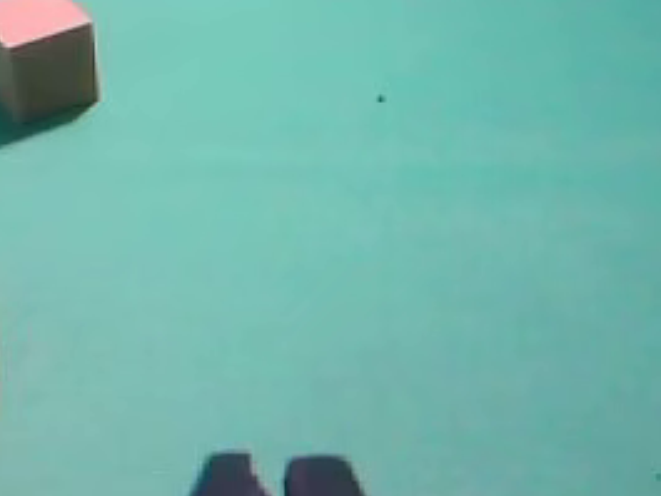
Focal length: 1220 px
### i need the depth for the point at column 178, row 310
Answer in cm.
33.5 cm

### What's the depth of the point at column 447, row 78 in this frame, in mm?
428 mm

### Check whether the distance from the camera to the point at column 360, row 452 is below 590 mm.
yes

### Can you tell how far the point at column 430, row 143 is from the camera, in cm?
39.8 cm

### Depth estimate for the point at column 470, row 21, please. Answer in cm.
45.9 cm

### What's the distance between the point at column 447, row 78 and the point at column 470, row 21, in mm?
42 mm

